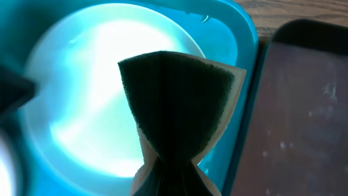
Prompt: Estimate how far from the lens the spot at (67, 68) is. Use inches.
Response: I'd say 7.1 in.

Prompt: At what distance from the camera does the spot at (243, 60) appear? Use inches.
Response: 6.7 in or so.

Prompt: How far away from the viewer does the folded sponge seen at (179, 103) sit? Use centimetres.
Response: Roughly 7.6 cm from the viewpoint.

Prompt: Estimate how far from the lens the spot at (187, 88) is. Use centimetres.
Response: Its depth is about 7.5 cm.

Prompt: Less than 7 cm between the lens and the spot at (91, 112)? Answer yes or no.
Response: No.

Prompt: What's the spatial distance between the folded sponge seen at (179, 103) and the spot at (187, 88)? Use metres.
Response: Estimated: 0.007 m.

